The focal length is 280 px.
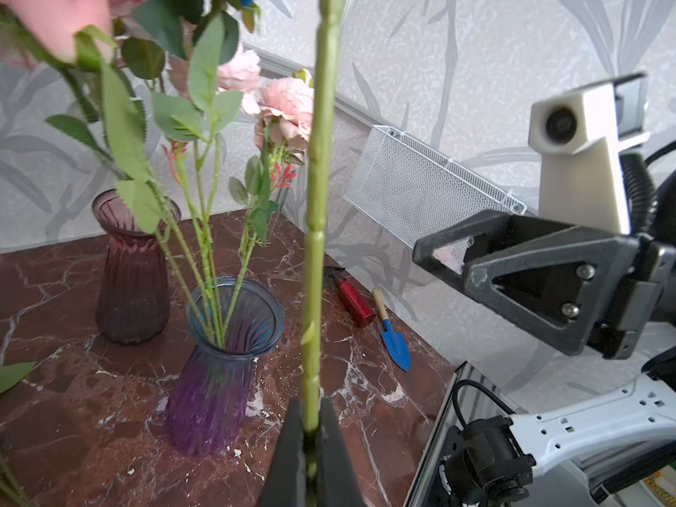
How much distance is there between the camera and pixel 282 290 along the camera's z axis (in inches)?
26.39

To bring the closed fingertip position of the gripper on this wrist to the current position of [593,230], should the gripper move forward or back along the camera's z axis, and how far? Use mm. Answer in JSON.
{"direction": "forward", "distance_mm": 73}

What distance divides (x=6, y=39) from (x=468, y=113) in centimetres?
72.8

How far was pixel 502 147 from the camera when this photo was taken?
25.05 inches

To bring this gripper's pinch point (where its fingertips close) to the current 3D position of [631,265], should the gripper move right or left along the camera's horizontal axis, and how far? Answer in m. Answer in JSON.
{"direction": "right", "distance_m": 0.169}

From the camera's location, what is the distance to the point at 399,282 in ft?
2.717

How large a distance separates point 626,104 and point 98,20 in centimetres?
29.6

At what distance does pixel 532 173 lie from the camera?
62.1 centimetres

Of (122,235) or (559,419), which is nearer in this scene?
(122,235)

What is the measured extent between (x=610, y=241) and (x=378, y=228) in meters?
0.673

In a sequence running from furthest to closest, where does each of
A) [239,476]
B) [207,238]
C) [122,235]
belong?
1. [239,476]
2. [122,235]
3. [207,238]

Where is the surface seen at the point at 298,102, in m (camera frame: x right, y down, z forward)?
(-0.040, -0.137, 0.272)

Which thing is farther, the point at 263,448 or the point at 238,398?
the point at 263,448

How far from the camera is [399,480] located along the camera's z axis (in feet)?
1.533

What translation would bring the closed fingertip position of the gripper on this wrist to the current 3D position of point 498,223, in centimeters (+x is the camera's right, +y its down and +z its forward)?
(12.4, -7.1, 12.3)

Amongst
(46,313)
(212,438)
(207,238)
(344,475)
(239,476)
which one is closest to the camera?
(344,475)

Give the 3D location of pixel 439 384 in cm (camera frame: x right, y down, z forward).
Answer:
(22.8, 27.8, 67.2)

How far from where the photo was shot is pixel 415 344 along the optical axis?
737 millimetres

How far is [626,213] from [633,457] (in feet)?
2.374

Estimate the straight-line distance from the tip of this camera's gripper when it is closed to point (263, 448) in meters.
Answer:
0.395

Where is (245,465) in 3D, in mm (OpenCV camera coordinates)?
(-129, 274, 384)

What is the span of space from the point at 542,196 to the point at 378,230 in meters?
0.625

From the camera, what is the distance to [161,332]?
461 millimetres

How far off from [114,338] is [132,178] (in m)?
0.340

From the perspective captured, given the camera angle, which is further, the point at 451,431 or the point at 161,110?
the point at 451,431

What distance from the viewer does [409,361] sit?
67.7cm

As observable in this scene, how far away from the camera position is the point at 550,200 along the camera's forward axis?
7.94 inches
